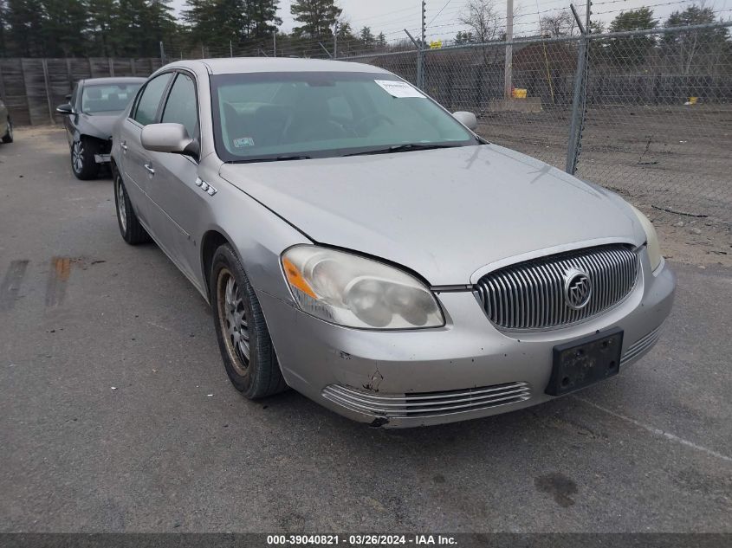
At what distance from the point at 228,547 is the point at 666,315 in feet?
6.92

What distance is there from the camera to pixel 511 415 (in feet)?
9.50

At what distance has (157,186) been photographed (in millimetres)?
4145

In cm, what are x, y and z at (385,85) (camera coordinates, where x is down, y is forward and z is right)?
(-124, 415, 13)

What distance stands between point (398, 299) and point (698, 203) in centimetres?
695

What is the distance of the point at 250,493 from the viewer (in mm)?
2389

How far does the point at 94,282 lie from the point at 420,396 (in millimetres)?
3484

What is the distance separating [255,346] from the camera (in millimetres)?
2744

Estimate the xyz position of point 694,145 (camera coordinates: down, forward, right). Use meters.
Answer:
(-3.08, 15.06, 7.83)

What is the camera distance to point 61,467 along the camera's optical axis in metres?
2.55

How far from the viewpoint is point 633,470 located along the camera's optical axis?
2525 mm

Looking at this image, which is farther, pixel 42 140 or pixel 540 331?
pixel 42 140

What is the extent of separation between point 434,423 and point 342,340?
1.55 ft

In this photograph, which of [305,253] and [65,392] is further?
[65,392]

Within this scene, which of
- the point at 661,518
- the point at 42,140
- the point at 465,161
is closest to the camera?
the point at 661,518

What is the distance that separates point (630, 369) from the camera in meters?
3.35

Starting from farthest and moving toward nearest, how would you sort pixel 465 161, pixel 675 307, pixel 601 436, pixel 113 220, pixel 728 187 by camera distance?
pixel 728 187, pixel 113 220, pixel 675 307, pixel 465 161, pixel 601 436

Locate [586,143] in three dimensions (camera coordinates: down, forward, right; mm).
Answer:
(-3120, 15062, 5248)

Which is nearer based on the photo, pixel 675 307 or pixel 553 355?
pixel 553 355

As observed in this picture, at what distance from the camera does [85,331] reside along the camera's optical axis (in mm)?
3926

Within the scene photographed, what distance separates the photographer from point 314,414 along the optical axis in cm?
293

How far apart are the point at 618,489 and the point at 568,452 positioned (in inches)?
10.7

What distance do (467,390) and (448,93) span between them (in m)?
9.07
